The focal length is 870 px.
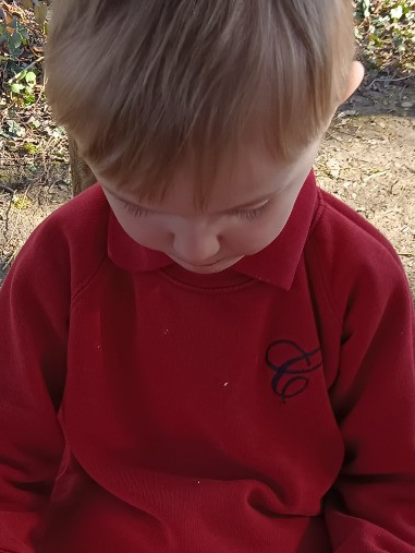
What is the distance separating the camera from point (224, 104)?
994 millimetres

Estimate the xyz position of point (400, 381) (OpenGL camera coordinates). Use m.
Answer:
(0.31, -0.17, -1.37)

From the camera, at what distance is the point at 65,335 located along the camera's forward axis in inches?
54.1

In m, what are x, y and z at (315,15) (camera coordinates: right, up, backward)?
(0.13, 0.31, -1.06)

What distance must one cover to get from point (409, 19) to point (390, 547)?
14.4ft

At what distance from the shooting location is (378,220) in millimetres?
3705

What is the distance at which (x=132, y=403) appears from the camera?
1.39 m

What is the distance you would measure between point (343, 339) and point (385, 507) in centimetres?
29

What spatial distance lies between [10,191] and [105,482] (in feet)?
8.24

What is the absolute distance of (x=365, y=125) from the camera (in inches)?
172

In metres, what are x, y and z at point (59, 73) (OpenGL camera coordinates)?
(-0.18, 0.25, -1.08)

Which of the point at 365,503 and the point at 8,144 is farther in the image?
the point at 8,144

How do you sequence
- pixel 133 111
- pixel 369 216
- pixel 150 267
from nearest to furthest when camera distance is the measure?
pixel 133 111 < pixel 150 267 < pixel 369 216

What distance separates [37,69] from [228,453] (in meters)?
3.21

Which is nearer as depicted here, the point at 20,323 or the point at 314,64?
the point at 314,64

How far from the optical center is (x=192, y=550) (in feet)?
4.44

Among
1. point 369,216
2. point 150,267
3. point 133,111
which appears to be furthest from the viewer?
point 369,216

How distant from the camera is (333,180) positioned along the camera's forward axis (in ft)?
12.9

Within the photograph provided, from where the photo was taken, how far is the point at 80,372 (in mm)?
1353

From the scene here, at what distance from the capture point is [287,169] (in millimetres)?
1097

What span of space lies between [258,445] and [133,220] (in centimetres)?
45

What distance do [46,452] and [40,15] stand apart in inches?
132

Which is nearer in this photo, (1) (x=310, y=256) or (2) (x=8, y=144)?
(1) (x=310, y=256)
